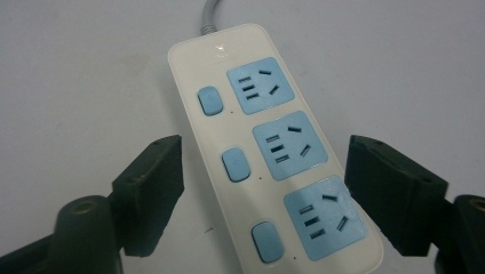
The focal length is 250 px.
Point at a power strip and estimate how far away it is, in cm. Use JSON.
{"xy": [302, 230], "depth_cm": 12.4}
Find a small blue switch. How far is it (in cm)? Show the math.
Location: (209, 98)
Opposite edges: (201, 104), (220, 97)
Apparent span = √((220 - 201)² + (104 - 97)²) = 20 px
True span ≈ 1.1 cm
Distance from the camera = focal length × true span / apparent span = 250 × 1.1 / 20 = 13.8 cm
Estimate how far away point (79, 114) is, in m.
0.17
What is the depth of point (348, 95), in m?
0.18
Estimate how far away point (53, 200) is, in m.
0.15
